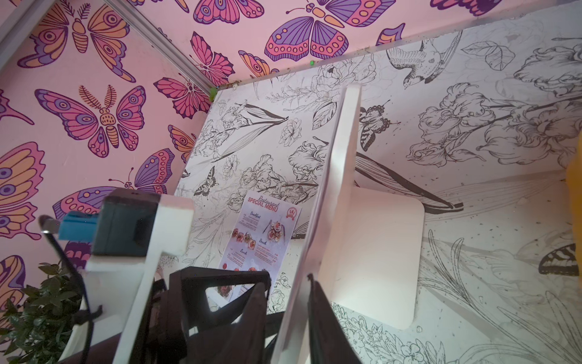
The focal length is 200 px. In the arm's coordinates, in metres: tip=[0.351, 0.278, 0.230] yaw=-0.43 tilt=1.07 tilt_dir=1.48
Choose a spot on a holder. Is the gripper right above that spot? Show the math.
Holder: pixel (343, 151)
Where the gripper would land: (289, 294)
Error right in the picture ≈ 0.035 m
Error up in the picture ≈ 0.065 m
Picture right, in the arm's axes = (cos(yaw), sin(yaw)) = (cos(-0.43), sin(-0.43)) = (0.909, -0.417)
Picture up, in the arm's axes = (-sin(yaw), cos(yaw)) = (0.417, 0.909)
Move = error right · picture right + error up · picture up = 0.035 · (0.909, -0.417) + 0.065 · (0.417, 0.909) = (0.059, 0.044) m
Goal = tip + move = (0.351, 0.278) + (0.059, 0.044) = (0.410, 0.322) m
Length of the move = √(0.059² + 0.044²) = 0.074 m
Lined up (within 0.02 m)? 0.074 ≥ 0.02, so no
